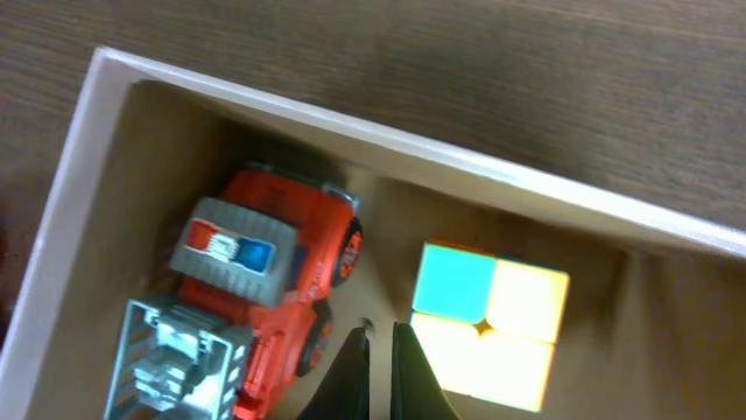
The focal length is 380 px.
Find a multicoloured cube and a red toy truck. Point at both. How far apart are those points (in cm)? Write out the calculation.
Multicoloured cube: at (487, 303), depth ≈ 13.8 cm
Red toy truck: at (222, 342), depth ≈ 11.6 cm
Gap across the image ≈ 8.9 cm
Depth gap = 13.8 − 11.6 = 2.2 cm
Distance = √(gap across the image² + depth gap²) = √(8.9² + 2.2²) = 9.2 cm
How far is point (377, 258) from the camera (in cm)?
19.0
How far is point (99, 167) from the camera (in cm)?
11.2
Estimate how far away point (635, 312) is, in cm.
16.8
